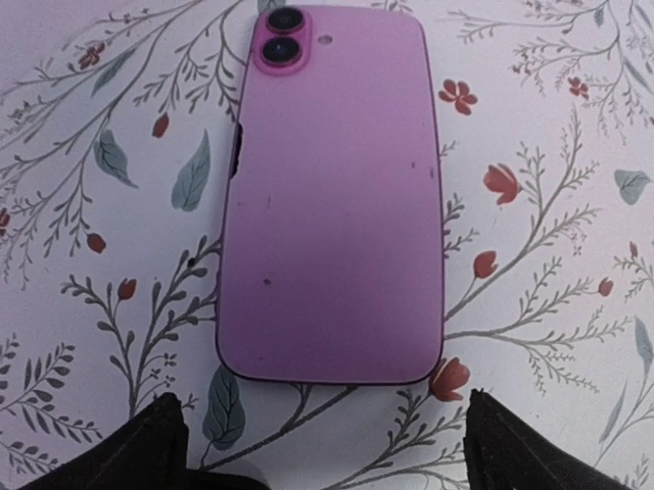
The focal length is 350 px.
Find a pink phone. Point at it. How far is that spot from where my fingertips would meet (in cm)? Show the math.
Where the fingertips would meet: at (324, 415), depth ~ 9.4 cm
Pink phone: at (332, 264), depth ~ 10.6 cm
Ahead = object depth - fingertip depth = 10.6 - 9.4 = 1.2 cm
Right of the fingertips ~ 0.2 cm
Down from the fingertips ~ -4.4 cm
Total distance = sqrt(ahead**2 + right**2 + down**2) = sqrt(1.2**2 + 0.2**2 + (-4.4)**2) = 4.6 cm
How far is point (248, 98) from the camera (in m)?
0.117
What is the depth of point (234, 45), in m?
0.130
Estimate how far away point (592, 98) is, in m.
0.129
